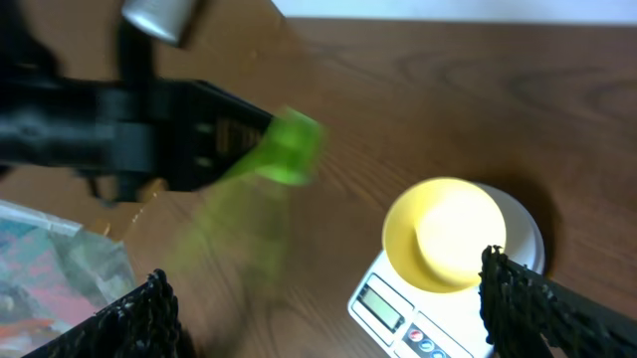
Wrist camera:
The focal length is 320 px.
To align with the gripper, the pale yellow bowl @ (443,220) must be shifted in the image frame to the left.
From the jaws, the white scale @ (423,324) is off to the right as seen in the photo.
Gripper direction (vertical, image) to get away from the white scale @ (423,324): up.
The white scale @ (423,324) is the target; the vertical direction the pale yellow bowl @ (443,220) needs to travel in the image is down.
